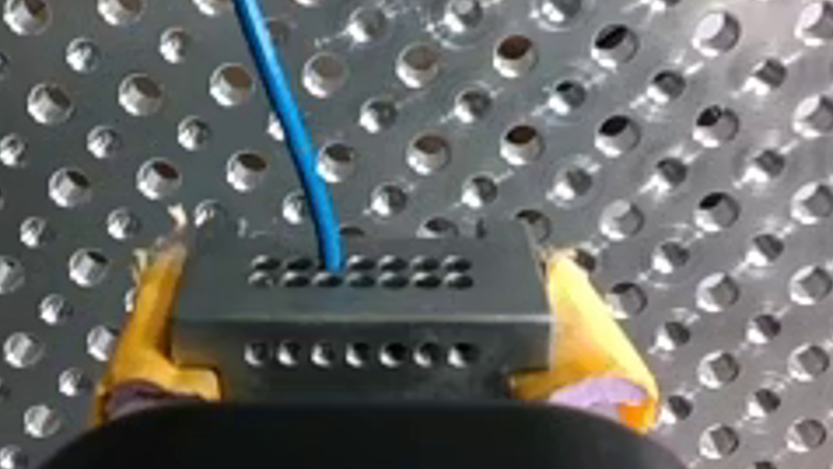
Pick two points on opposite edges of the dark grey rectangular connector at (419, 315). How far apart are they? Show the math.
Physical span ≈ 4.0 cm
Edge pixels: (176, 315), (551, 315)
Span in pixels = 551 − 176 = 375 px
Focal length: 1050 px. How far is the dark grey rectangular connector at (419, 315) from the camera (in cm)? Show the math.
Distance from the camera = focal length × physical span / span in pixels = 1050 × 4.0 / 375 = 11.2 cm
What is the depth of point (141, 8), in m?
0.219
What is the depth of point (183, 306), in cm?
11.6
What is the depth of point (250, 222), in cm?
23.6
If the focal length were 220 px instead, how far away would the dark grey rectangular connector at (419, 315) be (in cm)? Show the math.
Distance from the camera = focal length × physical span / span in pixels = 220 × 4.0 / 375 = 2.3 cm
